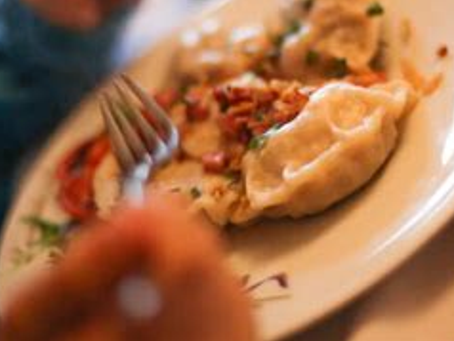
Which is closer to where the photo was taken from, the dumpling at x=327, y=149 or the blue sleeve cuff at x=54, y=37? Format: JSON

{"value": "dumpling"}

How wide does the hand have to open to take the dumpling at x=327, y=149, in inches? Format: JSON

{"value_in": 1.7}

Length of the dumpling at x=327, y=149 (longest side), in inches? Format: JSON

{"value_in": 3.5}

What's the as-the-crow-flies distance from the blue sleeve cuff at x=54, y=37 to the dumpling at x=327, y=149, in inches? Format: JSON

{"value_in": 9.3}

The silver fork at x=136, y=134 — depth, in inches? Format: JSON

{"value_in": 22.8}

